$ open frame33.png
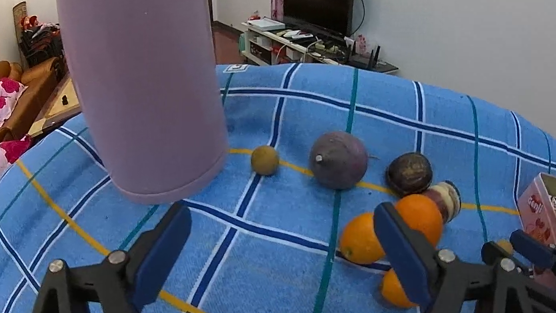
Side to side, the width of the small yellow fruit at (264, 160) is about 2.5cm.
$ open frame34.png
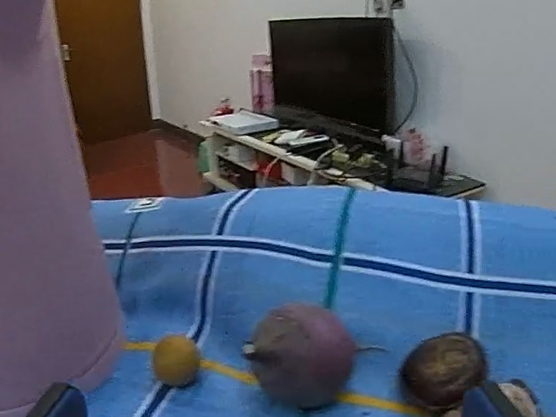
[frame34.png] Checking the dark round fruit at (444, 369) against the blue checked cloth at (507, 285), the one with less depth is the dark round fruit.
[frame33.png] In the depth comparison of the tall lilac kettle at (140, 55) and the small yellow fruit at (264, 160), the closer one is the tall lilac kettle.
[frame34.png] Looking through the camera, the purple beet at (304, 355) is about 19.7cm away.
